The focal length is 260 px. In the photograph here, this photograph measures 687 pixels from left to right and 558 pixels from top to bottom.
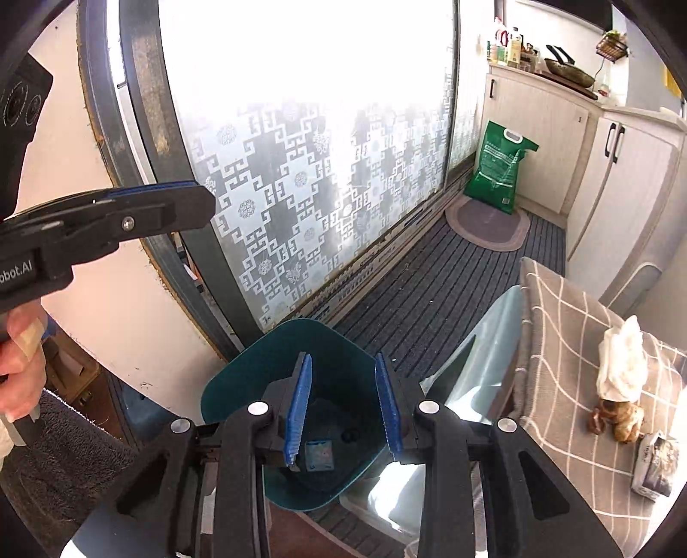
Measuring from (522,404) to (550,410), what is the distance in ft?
0.11

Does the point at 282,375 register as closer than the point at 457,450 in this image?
No

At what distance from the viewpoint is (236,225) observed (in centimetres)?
35.7

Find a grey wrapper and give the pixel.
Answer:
[655,468]

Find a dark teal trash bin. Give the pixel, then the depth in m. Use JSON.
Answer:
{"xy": [241, 386], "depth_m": 0.362}

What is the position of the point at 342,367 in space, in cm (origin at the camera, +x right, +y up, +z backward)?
(-0.1, -12.4, -40.7)

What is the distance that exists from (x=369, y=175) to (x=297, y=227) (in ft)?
0.74

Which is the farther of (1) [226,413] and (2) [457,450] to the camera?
(1) [226,413]

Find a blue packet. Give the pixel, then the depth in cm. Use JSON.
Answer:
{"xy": [319, 456], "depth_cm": 46.2}

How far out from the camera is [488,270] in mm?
827

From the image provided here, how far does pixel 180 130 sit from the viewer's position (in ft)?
0.71

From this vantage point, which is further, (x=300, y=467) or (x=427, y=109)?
(x=427, y=109)

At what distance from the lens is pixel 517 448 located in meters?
0.05

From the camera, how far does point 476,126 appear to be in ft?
3.56

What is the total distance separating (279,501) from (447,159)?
1.11 m

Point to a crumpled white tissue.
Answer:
[623,365]

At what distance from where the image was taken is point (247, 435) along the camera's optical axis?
0.06 metres

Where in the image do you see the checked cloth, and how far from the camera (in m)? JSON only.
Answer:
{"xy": [558, 344], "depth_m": 0.140}

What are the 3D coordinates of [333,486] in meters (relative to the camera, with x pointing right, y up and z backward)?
(-0.019, -0.393, -0.419)

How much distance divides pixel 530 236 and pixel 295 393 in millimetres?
1249

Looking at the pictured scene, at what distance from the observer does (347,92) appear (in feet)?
1.23

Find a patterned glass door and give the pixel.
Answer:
[301, 193]

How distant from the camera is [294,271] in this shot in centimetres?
51.6
